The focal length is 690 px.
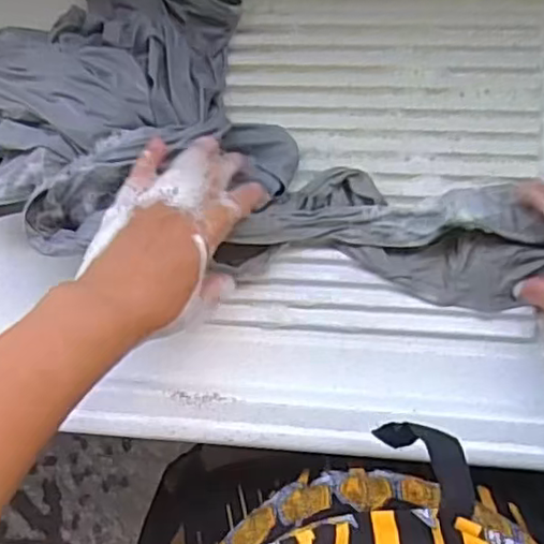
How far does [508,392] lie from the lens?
1.683 feet

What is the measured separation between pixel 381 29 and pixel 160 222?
0.824ft

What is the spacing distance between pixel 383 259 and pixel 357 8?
0.686 ft

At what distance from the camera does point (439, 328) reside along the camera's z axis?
0.518m

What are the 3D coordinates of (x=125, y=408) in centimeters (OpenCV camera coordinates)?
(-11.2, 10.4, 51.6)

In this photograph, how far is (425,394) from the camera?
0.522m

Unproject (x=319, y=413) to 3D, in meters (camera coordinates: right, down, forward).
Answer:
(0.035, 0.104, 0.501)

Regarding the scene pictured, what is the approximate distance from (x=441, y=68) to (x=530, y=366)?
0.239 m

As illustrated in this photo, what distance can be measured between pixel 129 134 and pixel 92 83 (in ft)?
0.149

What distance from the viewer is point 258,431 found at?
0.507m

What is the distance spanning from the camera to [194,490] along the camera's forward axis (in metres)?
0.623

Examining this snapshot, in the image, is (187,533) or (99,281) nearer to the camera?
(99,281)

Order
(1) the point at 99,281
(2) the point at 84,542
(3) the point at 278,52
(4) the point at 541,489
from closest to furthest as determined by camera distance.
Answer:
(1) the point at 99,281, (4) the point at 541,489, (3) the point at 278,52, (2) the point at 84,542

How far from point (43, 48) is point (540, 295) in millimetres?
402

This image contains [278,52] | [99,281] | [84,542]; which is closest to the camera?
[99,281]

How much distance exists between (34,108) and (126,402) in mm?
227

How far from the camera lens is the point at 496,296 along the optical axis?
0.509 metres

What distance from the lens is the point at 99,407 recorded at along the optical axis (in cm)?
51.8

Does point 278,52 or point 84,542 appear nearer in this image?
point 278,52

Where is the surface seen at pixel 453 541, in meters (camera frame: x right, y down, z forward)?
(0.082, 0.122, 0.310)

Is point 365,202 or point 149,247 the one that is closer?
point 149,247

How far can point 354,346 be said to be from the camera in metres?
0.525

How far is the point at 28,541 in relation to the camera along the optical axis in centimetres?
131.3
